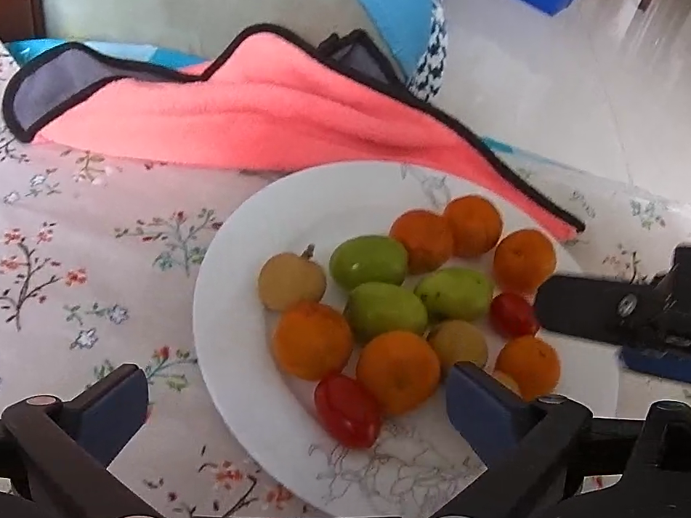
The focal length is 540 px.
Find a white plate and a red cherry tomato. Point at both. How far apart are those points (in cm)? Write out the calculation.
White plate: pixel (239, 240), depth ≈ 25.4 cm
Red cherry tomato: pixel (347, 410), depth ≈ 19.4 cm
Offset in the image plane ≈ 7.8 cm
Depth offset = 25.4 - 19.4 = 6.0 cm
Total distance = √(offset in the image plane² + depth offset²) = √(7.8² + 6.0²) = 9.8 cm
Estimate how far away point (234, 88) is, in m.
0.30
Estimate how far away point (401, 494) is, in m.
0.18
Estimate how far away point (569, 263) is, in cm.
27.3
